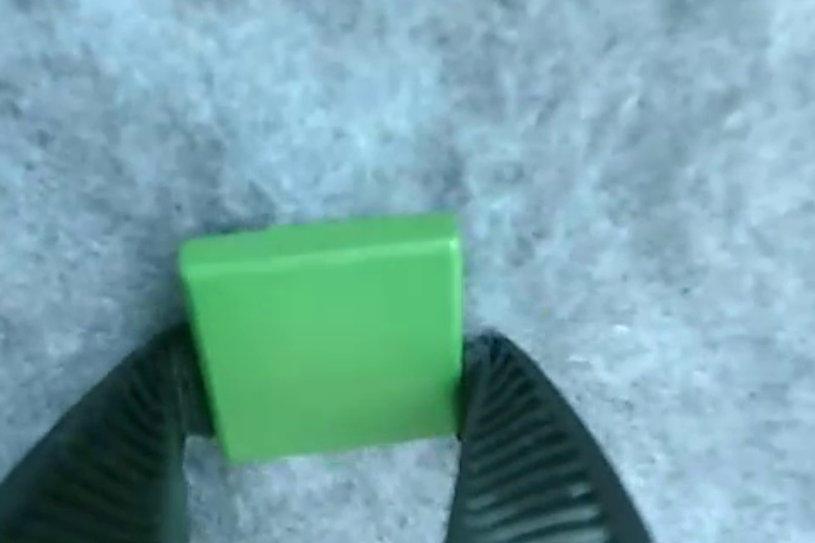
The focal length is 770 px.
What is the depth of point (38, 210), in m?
0.116
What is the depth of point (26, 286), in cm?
12.1
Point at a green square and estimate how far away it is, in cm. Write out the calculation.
Pixel: (328, 323)
Edge pixels: (199, 351), (461, 322)
Size in pixels = sqrt((461 - 199)^2 + (351 - 322)^2) = 264 px
Physical size ≈ 3.5 cm
Depth = focal length * physical size / size in pixels = 770 * 3.5 / 264 = 10.2 cm
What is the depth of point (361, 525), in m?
0.139
